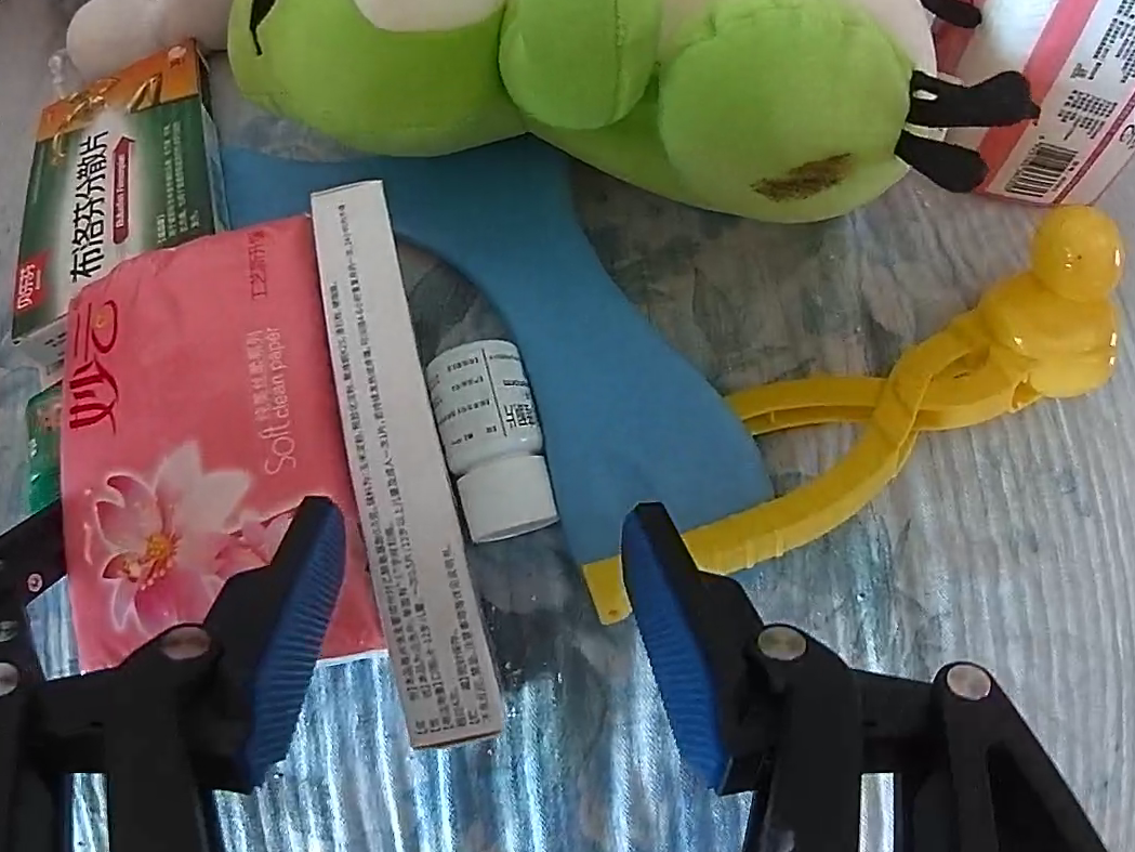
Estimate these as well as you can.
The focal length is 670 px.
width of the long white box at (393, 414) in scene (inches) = 0.7
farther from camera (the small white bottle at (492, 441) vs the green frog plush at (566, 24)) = small white bottle
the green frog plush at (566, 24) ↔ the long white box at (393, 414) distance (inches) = 3.3
